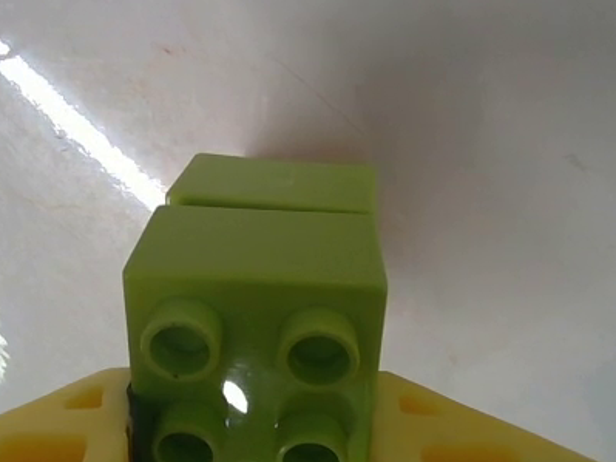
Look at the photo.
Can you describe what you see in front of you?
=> I'm looking down at green toy building bricks that seem to be stacked, with their studs facing me. My gripper's fingers are on either side of them at the bottom of the view. Behind them is a pale, slightly marked surface with bright glare on the left.
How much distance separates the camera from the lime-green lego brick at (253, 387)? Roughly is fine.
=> 79 mm
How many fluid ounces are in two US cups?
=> Two US cups hold 16 US fluid ounces.
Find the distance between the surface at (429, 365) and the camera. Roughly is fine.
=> 168 mm
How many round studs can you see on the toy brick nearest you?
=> I can see four studs on it.
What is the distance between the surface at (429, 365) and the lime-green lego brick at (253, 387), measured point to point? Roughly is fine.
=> 99 mm
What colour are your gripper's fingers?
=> Yellow
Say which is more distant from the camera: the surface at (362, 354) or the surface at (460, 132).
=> the surface at (460, 132)
